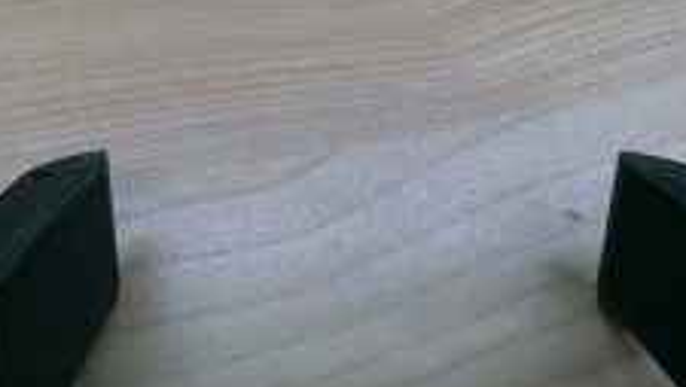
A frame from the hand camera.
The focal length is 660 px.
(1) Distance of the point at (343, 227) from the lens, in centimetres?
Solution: 11.0 centimetres.
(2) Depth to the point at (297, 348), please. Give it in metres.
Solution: Its depth is about 0.101 metres.
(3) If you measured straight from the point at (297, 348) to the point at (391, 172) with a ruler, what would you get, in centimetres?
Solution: It comes to 3.4 centimetres.
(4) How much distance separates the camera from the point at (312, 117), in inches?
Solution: The camera is 4.7 inches from the point at (312, 117).
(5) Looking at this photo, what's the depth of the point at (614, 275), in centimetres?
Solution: Estimated at 10.1 centimetres.
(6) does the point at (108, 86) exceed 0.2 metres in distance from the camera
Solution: no
